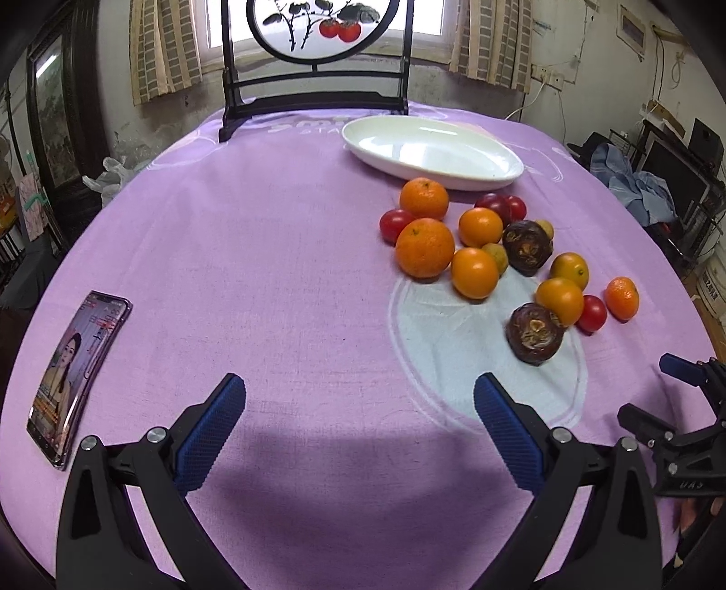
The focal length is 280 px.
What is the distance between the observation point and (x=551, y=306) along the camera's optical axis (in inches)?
6.61

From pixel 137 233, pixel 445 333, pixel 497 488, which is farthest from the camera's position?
pixel 137 233

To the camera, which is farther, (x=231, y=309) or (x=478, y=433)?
(x=231, y=309)

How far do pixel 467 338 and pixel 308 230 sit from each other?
0.516 feet

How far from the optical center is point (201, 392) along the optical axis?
14.2cm

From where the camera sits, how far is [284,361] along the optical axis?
0.522 feet

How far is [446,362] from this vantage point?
16.1cm

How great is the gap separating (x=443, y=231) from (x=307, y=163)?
0.733 feet

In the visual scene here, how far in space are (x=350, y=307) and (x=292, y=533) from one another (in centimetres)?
14.3

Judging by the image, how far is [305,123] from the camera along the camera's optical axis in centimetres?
43.5

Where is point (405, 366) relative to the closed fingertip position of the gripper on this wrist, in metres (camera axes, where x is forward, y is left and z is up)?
(0.029, -0.028, -0.005)

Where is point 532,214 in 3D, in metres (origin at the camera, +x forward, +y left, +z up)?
(0.281, -0.210, 0.103)

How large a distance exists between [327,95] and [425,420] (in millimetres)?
562

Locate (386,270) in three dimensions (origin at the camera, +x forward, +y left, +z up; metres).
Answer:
(0.209, -0.021, 0.022)

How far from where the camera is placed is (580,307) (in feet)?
0.53

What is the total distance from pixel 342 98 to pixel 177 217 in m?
0.39

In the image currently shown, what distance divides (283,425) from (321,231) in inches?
6.38

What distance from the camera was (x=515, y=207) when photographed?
251 mm

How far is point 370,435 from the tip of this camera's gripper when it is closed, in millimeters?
37

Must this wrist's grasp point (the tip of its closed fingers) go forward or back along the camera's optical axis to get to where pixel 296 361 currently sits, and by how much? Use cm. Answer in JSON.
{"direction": "forward", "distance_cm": 3.0}

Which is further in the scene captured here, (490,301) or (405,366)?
(490,301)

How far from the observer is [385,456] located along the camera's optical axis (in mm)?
126

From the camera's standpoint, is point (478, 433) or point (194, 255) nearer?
point (478, 433)

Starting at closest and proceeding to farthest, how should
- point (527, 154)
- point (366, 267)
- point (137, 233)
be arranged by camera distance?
point (366, 267) < point (137, 233) < point (527, 154)

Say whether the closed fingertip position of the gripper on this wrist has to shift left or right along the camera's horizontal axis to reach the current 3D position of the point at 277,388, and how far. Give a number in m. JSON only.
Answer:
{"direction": "left", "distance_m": 0.046}

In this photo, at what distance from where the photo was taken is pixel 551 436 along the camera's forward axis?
0.06 meters

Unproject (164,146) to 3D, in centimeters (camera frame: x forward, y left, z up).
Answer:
(94.9, 93.4, 73.1)
